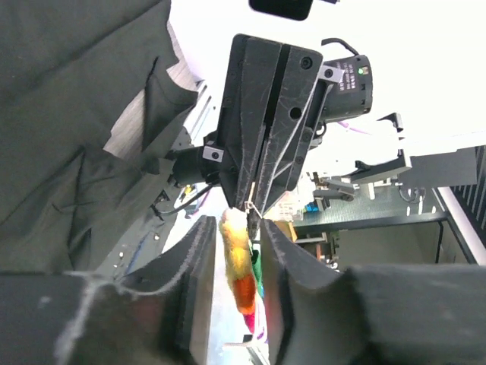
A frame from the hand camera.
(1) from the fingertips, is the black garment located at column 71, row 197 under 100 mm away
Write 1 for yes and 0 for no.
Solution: 0
